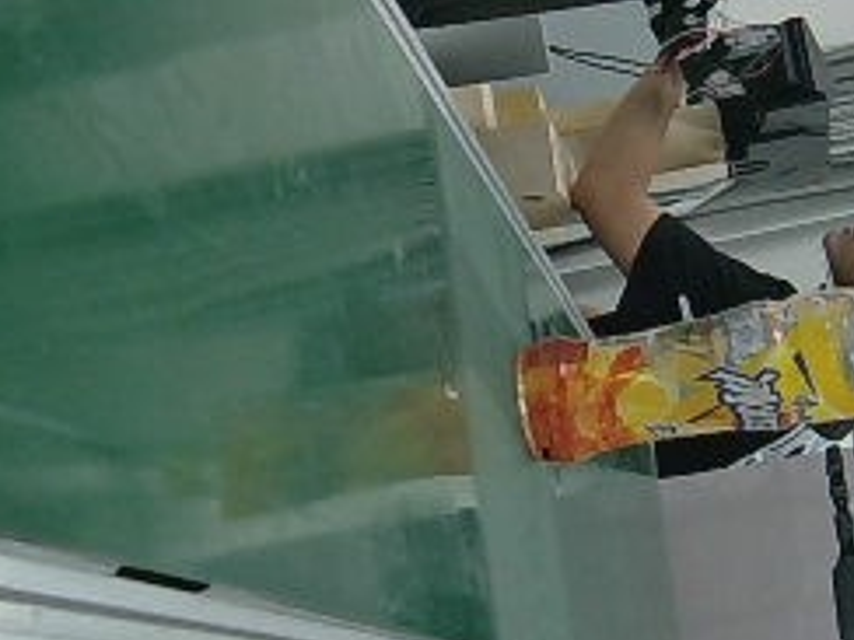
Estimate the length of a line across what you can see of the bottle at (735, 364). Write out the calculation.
True size ≈ 6.7 cm
Edges: (728, 308), (745, 429)
Size in pixels = √((745 − 728)² + (429 − 308)²) = 122 px
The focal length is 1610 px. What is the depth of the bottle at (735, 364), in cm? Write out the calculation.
Distance = focal length × true size / size in pixels = 1610 × 6.7 / 122 = 88.4 cm
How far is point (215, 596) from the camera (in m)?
0.349
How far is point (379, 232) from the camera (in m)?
0.564
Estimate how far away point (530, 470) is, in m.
0.844
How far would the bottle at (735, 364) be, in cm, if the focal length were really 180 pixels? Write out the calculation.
Distance = focal length × true size / size in pixels = 180 × 6.7 / 122 = 9.9 cm
